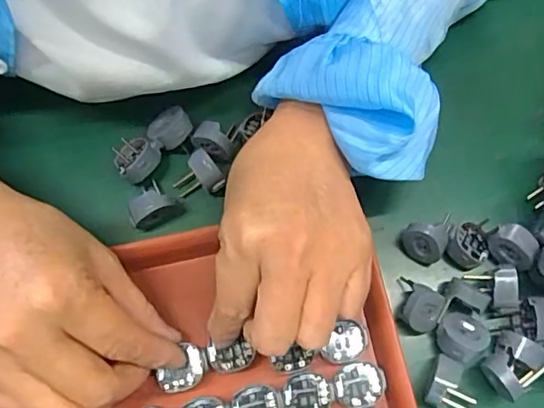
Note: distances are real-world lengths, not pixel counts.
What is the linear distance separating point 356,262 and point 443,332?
82mm

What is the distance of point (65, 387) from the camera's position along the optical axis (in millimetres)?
263

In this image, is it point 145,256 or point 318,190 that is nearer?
point 318,190

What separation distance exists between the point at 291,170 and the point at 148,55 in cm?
10.5

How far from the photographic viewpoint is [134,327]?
28.1 centimetres

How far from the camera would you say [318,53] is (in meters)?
0.286

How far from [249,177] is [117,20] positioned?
0.104 metres

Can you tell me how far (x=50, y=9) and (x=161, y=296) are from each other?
6.69 inches

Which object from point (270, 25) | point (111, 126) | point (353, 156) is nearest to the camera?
point (353, 156)

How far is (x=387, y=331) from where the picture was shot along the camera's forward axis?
0.304 m

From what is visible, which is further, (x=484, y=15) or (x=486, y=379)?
(x=484, y=15)

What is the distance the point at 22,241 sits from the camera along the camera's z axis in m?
0.266

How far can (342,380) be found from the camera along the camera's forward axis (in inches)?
11.98

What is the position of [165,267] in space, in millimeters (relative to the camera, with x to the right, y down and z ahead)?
(-64, 39, 337)

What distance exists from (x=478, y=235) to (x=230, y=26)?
20.1 cm

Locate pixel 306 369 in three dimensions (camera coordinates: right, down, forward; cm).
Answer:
(2.1, 9.5, 30.8)

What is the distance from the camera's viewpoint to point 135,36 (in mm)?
284

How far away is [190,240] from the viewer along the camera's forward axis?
1.121ft

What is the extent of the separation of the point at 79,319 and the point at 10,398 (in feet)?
0.166

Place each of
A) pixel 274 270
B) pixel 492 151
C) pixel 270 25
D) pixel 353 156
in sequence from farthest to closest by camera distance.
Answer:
pixel 492 151
pixel 270 25
pixel 353 156
pixel 274 270

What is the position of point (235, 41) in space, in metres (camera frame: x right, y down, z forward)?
(-0.022, -0.101, 0.324)

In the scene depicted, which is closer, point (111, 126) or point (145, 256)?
point (145, 256)

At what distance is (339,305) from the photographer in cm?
26.6
